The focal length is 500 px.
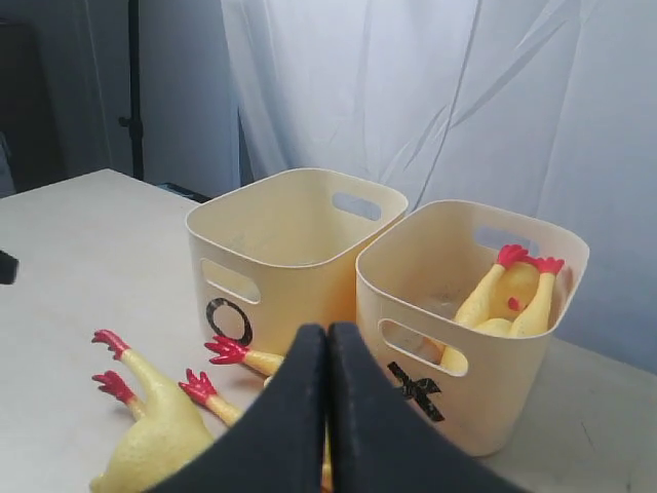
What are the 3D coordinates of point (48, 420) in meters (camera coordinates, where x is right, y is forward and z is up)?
(-0.251, 0.461, -0.176)

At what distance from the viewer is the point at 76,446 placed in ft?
1.44

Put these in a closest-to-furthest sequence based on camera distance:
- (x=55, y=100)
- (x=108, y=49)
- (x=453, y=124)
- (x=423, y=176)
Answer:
(x=453, y=124), (x=423, y=176), (x=108, y=49), (x=55, y=100)

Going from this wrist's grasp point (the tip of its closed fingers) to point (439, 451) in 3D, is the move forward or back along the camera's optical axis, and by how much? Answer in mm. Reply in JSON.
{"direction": "back", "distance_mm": 53}

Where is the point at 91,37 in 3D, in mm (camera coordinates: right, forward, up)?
(-647, 1406, 517)

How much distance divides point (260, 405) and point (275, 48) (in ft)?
2.76

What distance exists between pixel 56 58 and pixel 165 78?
0.64m

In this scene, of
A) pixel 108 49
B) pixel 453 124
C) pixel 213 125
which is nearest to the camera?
pixel 453 124

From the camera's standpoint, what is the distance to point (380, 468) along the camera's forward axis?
63 millimetres

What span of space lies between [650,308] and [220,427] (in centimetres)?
54.9

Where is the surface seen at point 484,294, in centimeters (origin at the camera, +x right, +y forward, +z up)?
(15.9, 51.5, -7.0)

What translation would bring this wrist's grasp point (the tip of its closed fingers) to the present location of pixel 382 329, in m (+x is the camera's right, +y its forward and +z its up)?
(0.048, 0.312, -0.057)

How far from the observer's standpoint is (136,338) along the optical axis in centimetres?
56.7

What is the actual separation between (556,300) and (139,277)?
0.51 meters

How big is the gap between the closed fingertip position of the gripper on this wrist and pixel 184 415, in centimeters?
28.5

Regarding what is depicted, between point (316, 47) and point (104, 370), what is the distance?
0.55 m

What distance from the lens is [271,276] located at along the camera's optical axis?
0.45m

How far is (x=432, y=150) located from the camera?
0.74 m

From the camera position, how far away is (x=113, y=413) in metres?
0.47

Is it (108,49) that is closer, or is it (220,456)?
(220,456)

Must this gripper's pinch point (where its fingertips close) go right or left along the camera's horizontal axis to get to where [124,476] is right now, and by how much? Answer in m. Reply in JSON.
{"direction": "left", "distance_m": 0.141}

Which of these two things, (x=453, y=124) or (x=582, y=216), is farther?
(x=453, y=124)

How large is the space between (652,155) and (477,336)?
1.228ft

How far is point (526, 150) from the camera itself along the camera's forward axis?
0.66m

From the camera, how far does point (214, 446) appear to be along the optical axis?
0.230 ft

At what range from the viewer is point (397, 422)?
0.248 feet
